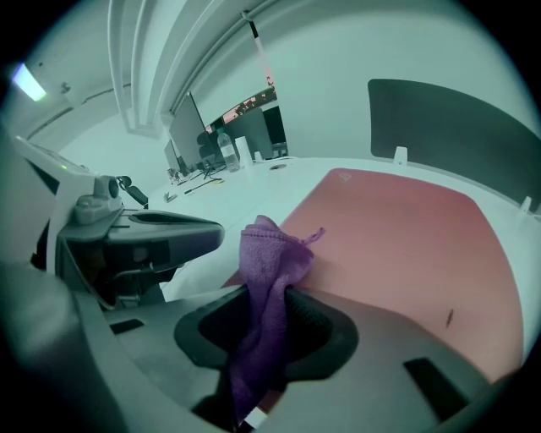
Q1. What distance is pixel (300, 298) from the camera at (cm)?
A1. roughly 7.7 centimetres

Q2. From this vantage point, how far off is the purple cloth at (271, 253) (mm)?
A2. roughly 96 millimetres

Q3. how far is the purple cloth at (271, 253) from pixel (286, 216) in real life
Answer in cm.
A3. roughly 12.3 centimetres

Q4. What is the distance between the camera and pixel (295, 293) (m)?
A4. roughly 0.083 metres

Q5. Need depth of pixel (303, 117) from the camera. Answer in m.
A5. roughly 0.574 metres

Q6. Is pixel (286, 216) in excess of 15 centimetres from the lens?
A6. yes

